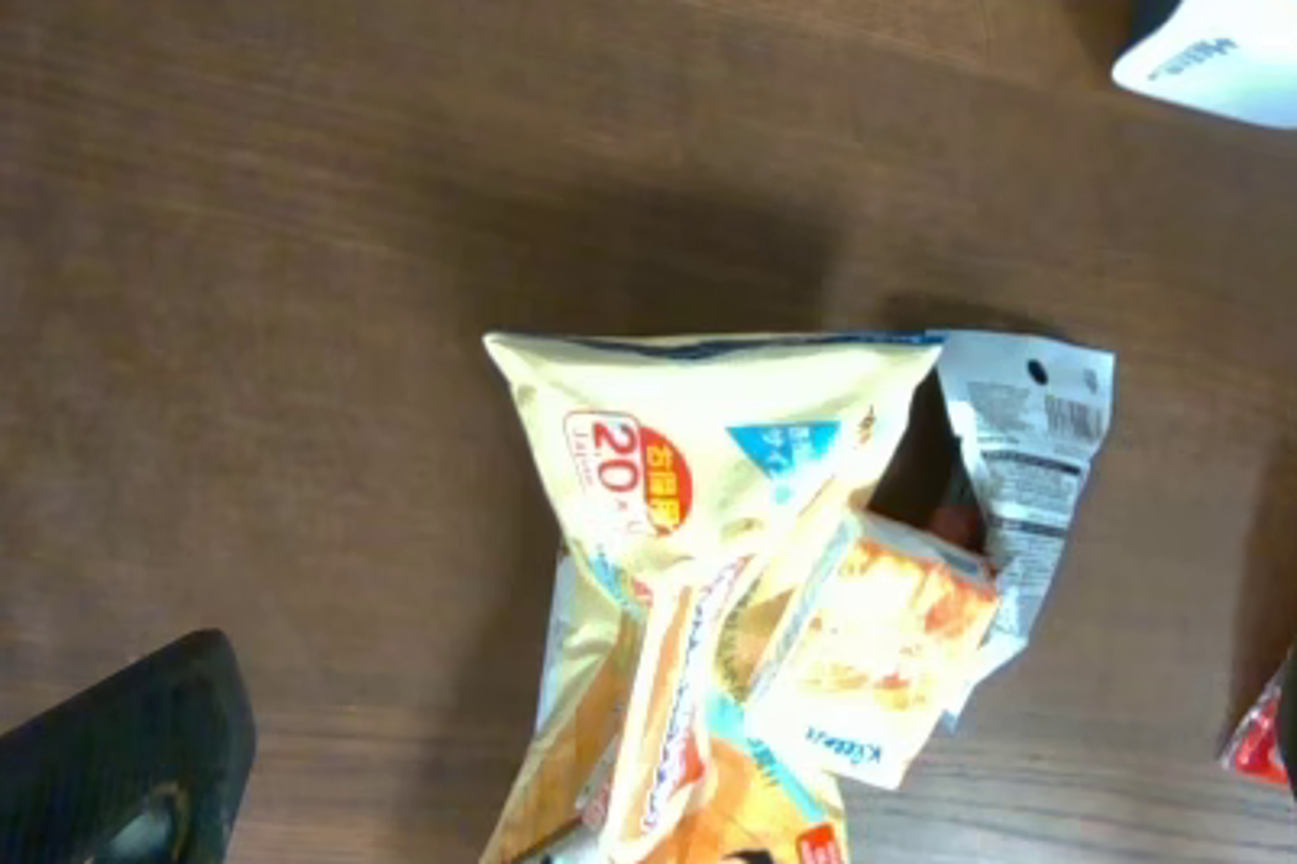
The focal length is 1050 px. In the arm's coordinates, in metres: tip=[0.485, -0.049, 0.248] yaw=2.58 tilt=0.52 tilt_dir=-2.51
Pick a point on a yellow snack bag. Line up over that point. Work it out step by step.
Yellow snack bag: pixel (716, 441)
Spot straight below the gripper: (620, 456)
Error right in the picture ≈ 0.026 m
Error up in the picture ≈ 0.003 m
Picture right, in the arm's axes = (cos(yaw), sin(yaw)) = (cos(2.58), sin(2.58)) = (-0.846, 0.533)
Picture up, in the arm's axes = (-sin(yaw), cos(yaw)) = (-0.533, -0.846)
Move = error right × picture right + error up × picture up = 0.026 × (-0.846, 0.533) + 0.003 × (-0.533, -0.846) = (-0.024, 0.011) m
Target = tip + move = (0.485, -0.049) + (-0.024, 0.011) = (0.461, -0.038) m
Distance to move = √((-0.024)² + 0.011²) = 0.026 m
Lined up already (within 0.02 m)? 0.026 ≥ 0.02, so no
